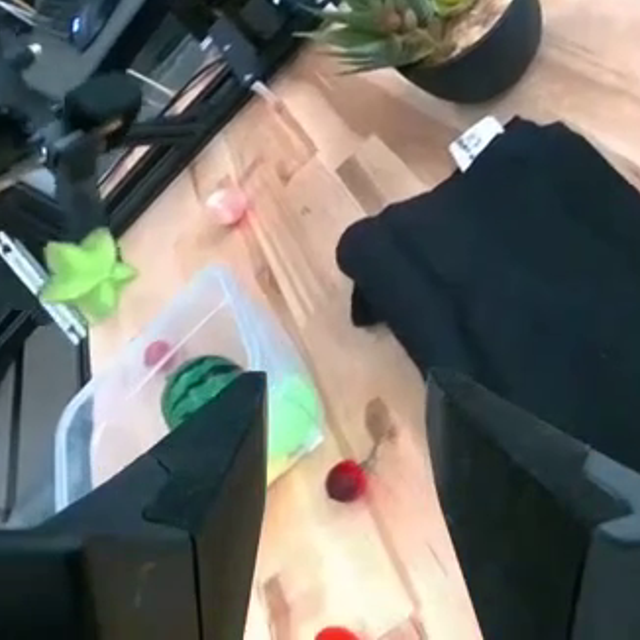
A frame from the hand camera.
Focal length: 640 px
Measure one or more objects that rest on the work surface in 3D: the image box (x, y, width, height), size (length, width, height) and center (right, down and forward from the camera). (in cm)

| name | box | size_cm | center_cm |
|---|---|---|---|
| red cherry | [326, 459, 41, 44] | [2.2, 1.3, 1.7] | [1.7, 8.9, 35.6] |

